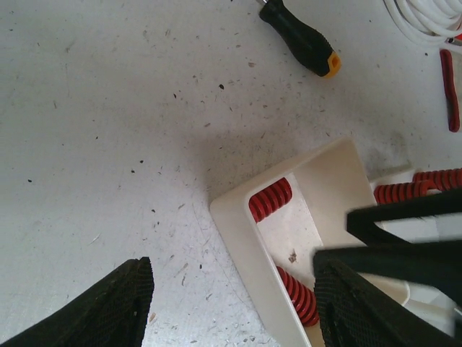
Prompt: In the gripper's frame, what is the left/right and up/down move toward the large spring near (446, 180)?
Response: 9.2 inches right, 2.6 inches down

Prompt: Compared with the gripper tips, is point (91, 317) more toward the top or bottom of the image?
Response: Bottom

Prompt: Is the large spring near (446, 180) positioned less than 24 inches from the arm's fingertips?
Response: Yes

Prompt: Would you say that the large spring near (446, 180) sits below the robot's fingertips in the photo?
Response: No

